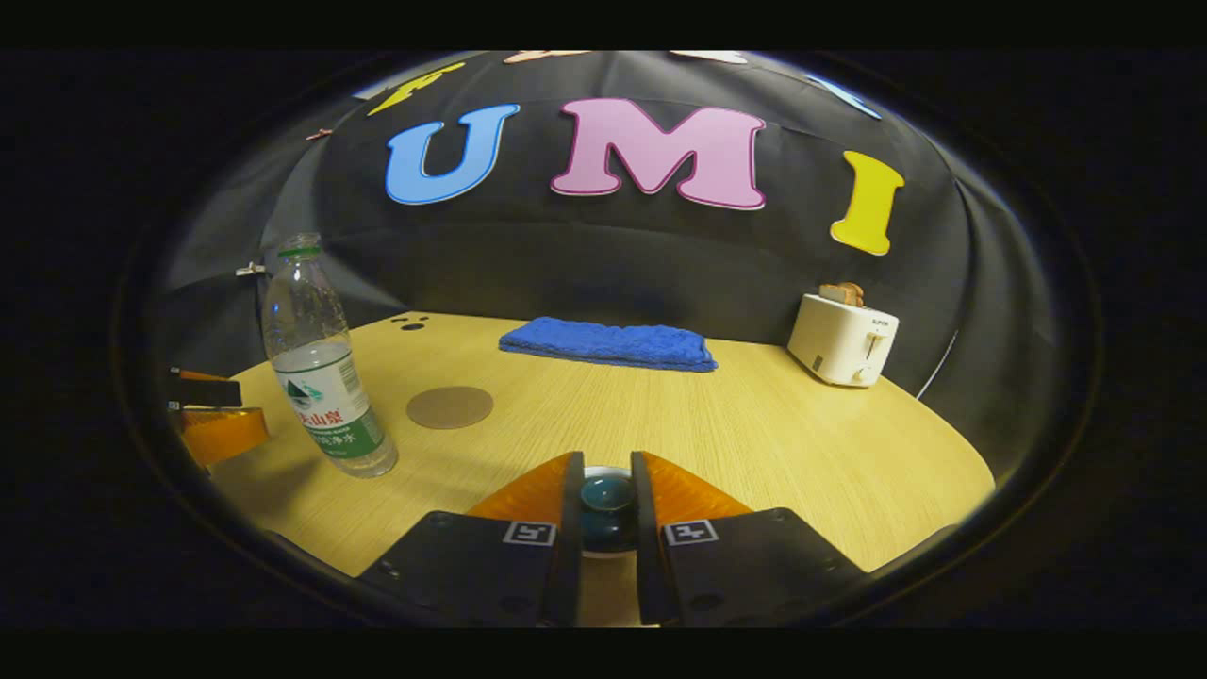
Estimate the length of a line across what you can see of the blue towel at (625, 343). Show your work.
Real span ≈ 37.0 cm
Edges: (503, 335), (708, 350)
Apparent span = sqrt((708 - 503)^2 + (350 - 335)^2) = 206 px
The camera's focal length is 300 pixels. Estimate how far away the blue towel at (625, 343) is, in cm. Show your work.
Depth = focal length * real span / apparent span = 300 * 37.0 / 206 = 53.9 cm
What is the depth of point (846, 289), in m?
0.42
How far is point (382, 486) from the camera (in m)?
0.17
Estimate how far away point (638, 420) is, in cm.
32.5
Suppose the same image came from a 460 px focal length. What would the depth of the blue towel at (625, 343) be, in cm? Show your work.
Depth = focal length * real span / apparent span = 460 * 37.0 / 206 = 82.6 cm
